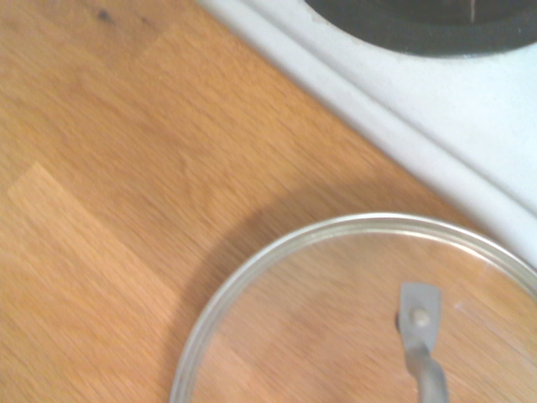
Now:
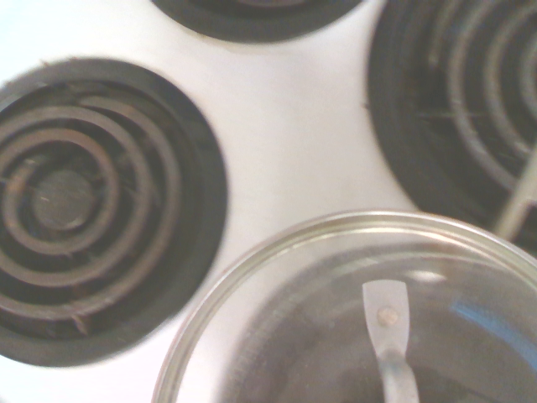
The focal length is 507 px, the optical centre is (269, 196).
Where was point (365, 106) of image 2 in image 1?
out of view
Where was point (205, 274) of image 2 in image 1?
out of view
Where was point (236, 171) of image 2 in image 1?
out of view
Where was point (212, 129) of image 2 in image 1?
out of view
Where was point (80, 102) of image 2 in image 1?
out of view
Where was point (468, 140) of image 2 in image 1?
out of view
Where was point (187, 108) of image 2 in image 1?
out of view
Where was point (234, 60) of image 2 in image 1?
out of view
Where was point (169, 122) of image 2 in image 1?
out of view
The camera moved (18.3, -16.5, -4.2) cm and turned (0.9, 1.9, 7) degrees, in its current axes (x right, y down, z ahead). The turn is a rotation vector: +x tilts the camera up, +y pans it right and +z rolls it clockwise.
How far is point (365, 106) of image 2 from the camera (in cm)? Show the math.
In image 1: out of view, so can't triangulate
Depth by eye: about 32.1 cm
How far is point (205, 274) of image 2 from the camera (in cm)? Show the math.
In image 1: out of view, so can't triangulate
Depth by eye: about 29.6 cm
